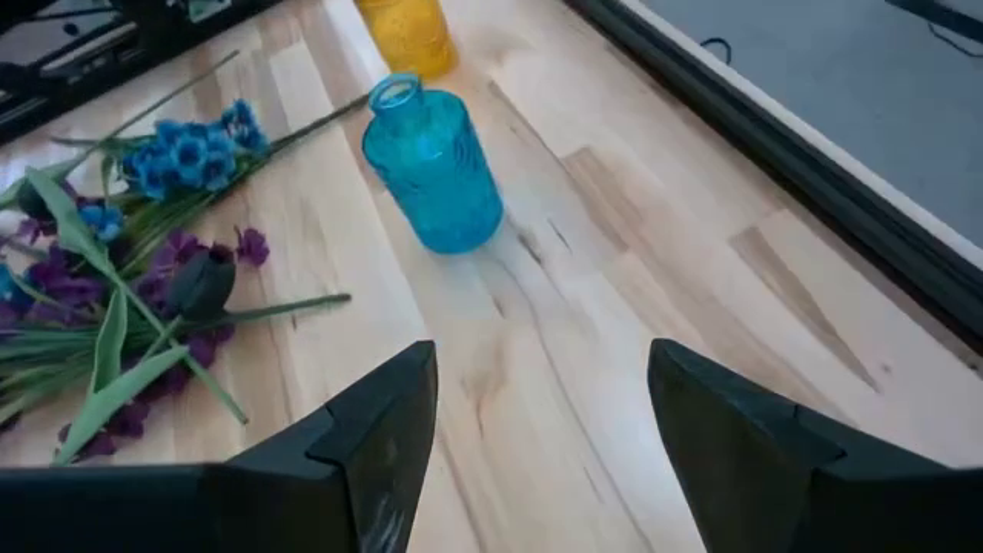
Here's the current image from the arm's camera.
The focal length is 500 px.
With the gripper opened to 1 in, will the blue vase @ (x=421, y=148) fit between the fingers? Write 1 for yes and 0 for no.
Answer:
0
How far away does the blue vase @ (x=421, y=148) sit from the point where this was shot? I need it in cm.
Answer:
27.0
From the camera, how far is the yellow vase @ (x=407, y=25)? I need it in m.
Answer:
0.401
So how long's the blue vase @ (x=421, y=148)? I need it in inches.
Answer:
4.5
